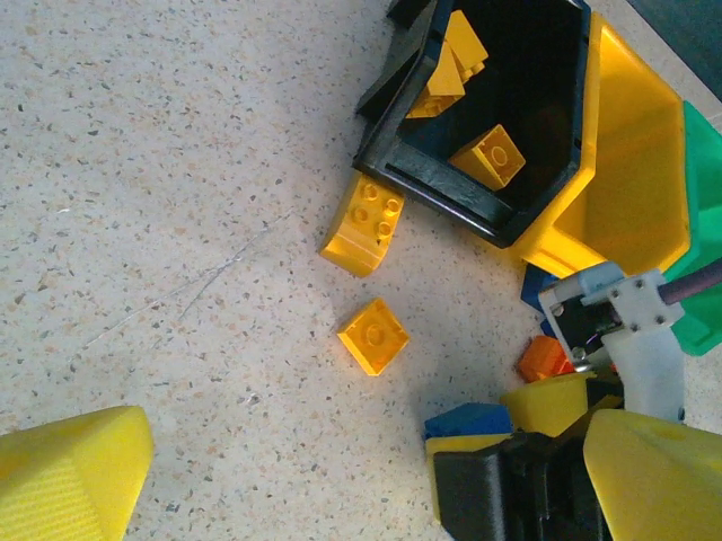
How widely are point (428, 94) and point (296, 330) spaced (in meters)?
0.168

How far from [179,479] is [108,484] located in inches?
5.15

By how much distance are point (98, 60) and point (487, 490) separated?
10.55 inches

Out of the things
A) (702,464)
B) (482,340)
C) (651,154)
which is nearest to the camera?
(702,464)

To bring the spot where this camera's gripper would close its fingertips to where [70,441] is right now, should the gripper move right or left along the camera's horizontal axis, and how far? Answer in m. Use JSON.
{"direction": "left", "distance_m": 0.050}

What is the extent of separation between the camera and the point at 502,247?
0.288 m

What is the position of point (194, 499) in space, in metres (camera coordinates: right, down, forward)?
(-0.075, 0.103, 0.195)

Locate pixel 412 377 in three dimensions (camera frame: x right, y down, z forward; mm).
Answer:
(31, 65, 266)

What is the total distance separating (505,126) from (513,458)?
0.797 ft

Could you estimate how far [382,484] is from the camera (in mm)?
242

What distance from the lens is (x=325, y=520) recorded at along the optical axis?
0.222 metres

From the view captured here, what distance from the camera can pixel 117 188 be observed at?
206 millimetres

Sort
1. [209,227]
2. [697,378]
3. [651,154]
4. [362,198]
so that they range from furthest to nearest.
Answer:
1. [697,378]
2. [651,154]
3. [362,198]
4. [209,227]

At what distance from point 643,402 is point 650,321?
1.20 inches

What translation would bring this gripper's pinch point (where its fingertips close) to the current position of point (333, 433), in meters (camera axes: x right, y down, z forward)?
(-0.016, 0.053, 0.141)

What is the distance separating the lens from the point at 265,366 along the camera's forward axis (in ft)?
0.732

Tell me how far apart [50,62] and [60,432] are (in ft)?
0.655

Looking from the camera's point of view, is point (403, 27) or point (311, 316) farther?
point (403, 27)

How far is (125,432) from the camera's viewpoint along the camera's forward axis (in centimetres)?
8.5

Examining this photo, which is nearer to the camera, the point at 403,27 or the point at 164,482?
the point at 164,482

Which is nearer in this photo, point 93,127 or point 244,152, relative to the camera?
point 93,127

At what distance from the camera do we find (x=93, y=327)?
190mm

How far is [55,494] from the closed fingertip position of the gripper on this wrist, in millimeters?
55

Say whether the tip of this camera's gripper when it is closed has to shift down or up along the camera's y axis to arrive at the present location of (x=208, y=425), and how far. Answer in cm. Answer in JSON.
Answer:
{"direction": "down", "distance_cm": 3.9}

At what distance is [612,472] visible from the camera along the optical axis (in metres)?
0.084

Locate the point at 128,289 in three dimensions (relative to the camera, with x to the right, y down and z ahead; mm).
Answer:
(-106, 9, 199)

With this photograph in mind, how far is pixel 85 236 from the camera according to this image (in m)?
0.195
